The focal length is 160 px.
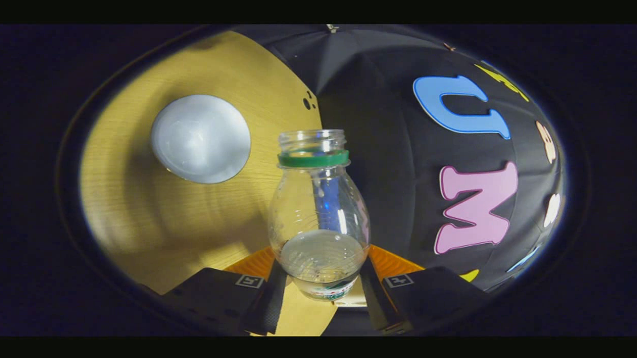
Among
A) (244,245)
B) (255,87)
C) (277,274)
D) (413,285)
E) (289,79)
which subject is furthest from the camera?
(289,79)

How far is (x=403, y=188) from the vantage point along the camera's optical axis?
43.3 cm

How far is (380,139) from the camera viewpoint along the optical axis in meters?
0.464

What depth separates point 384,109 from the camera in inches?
17.45

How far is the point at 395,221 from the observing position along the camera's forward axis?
1.473 ft

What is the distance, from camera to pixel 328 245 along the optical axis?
81 millimetres

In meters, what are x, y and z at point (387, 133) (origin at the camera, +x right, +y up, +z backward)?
(0.223, 0.173, -0.448)

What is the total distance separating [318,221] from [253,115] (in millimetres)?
221

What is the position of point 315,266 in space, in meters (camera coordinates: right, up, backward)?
(-0.002, -0.062, -0.082)

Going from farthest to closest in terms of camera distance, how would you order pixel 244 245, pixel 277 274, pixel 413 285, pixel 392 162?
1. pixel 392 162
2. pixel 244 245
3. pixel 277 274
4. pixel 413 285

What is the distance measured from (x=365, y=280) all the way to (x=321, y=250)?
48 millimetres

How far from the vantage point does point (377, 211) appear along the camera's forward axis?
0.483 metres

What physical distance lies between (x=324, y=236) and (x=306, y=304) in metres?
0.304

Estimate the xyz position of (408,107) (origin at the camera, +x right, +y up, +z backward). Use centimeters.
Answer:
(30.0, 28.8, -39.3)

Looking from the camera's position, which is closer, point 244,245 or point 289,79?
point 244,245

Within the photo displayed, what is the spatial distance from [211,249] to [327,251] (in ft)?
0.405

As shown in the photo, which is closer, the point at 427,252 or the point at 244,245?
the point at 244,245

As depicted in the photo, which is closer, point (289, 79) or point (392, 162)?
point (289, 79)

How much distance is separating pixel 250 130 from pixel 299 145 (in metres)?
0.170

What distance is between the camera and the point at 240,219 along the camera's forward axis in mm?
163

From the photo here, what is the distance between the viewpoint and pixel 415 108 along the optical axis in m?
0.381

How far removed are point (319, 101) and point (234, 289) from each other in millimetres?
683

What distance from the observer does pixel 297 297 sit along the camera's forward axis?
20.4cm
